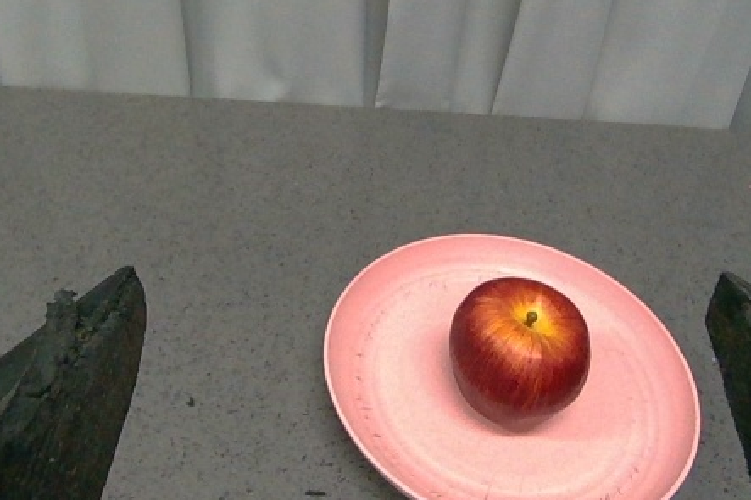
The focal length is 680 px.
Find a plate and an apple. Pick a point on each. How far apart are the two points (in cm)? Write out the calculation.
Plate: pixel (602, 465), depth ≈ 38.3 cm
Apple: pixel (519, 336), depth ≈ 36.9 cm
Difference across the image ≈ 9.3 cm
Depth difference = 38.3 - 36.9 = 1.4 cm
Straight-line distance = √(difference across the image² + depth difference²) = √(9.3² + 1.4²) = 9.4 cm
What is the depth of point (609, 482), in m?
0.373
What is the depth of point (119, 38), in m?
0.696
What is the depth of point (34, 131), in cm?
65.4
